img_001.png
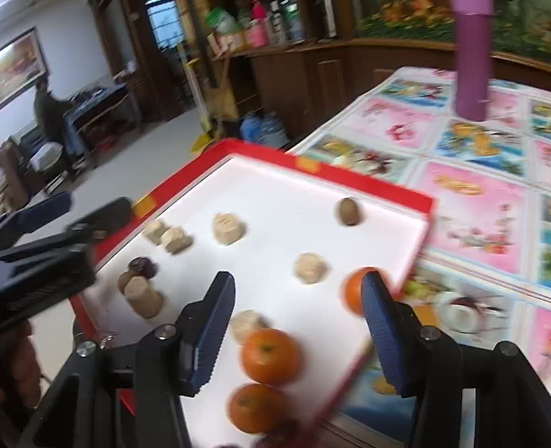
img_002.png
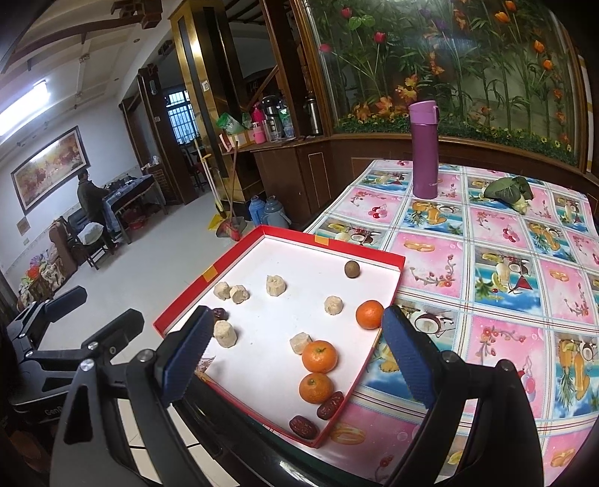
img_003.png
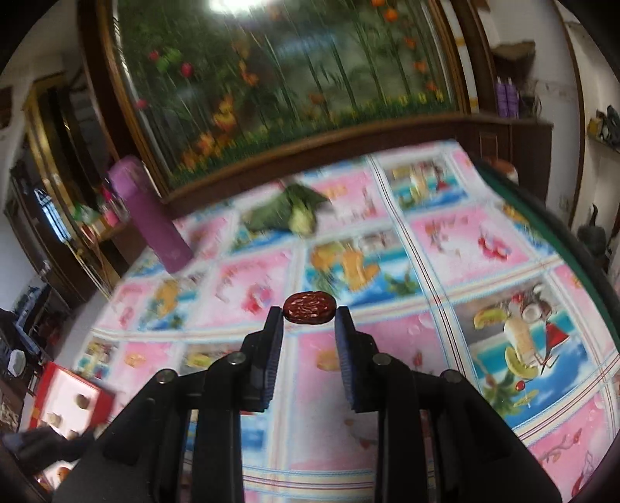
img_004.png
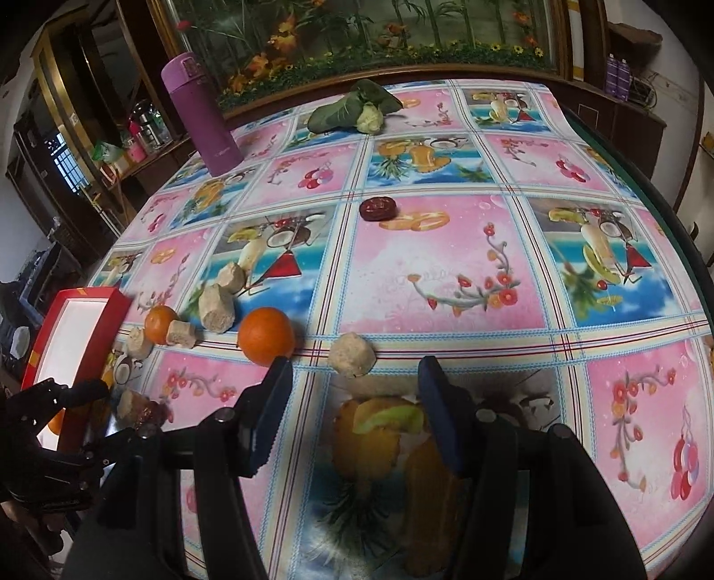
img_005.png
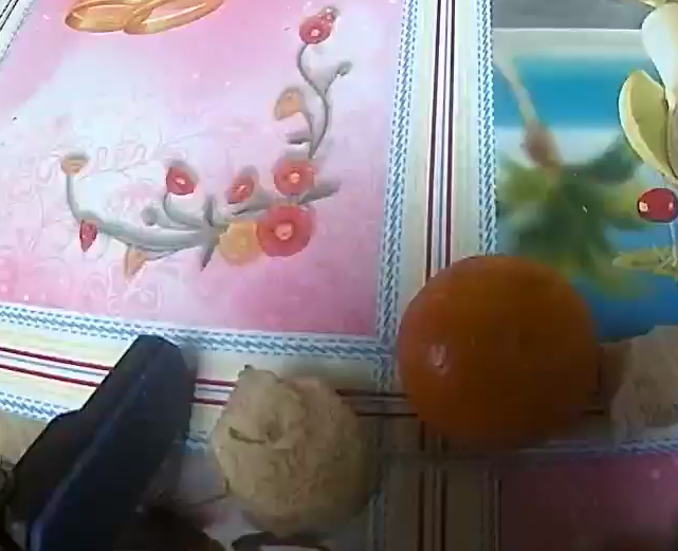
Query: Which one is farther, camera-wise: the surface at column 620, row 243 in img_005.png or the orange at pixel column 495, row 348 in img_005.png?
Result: the surface at column 620, row 243 in img_005.png
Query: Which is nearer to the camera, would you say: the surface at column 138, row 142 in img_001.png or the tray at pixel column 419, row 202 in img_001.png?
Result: the tray at pixel column 419, row 202 in img_001.png
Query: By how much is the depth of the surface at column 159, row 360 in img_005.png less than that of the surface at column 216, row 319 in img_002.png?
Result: 0.16 meters
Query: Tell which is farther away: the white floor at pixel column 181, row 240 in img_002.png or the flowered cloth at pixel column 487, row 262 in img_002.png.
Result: the white floor
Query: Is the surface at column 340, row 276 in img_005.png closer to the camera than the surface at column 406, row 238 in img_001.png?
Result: yes
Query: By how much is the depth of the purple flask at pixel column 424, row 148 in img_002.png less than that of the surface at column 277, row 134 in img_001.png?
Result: 1.20 meters
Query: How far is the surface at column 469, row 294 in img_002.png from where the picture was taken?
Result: 0.24 meters
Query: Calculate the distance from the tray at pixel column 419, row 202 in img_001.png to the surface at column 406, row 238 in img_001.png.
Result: 0.03 meters
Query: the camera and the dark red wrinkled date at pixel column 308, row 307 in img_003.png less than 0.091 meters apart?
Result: no
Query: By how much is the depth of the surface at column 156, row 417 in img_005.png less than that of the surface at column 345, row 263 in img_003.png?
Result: 0.17 meters
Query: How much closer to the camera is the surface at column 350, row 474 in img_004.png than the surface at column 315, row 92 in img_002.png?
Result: 1.17 meters
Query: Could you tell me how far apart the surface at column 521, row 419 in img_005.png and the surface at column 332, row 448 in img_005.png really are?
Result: 0.03 meters
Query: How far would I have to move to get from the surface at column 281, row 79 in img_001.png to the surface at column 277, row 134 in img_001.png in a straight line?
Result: 0.33 meters
